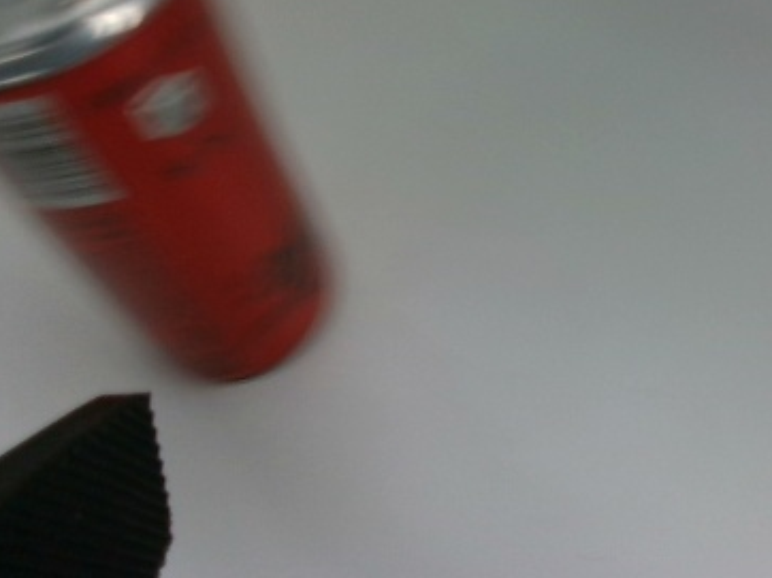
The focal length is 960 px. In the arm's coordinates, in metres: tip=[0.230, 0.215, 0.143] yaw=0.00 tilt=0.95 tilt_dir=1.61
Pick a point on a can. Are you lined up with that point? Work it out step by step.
Can: at (154, 154)
Going straight down, the gripper lands: below the picture
Offset right in the picture ~ -0.090 m
Offset up in the picture ~ 0.084 m
Picture right, in the arm's axes = (cos(yaw), sin(yaw)) = (cos(0.00), sin(0.00)) = (1.000, 0.000)
Picture up, in the arm's axes = (-sin(yaw), cos(yaw)) = (0.000, 1.000)
Move = offset right * picture right + offset up * picture up = -0.090 * (1.000, 0.000) + 0.084 * (0.000, 1.000) = (-0.090, 0.084) m
New position = tip + move = (0.230, 0.215) + (-0.090, 0.084) = (0.140, 0.299) m
Length of the move = sqrt((-0.090)**2 + 0.084**2) = 0.123 m
Lined up (within 0.02 m)? 0.123 >= 0.02, so no
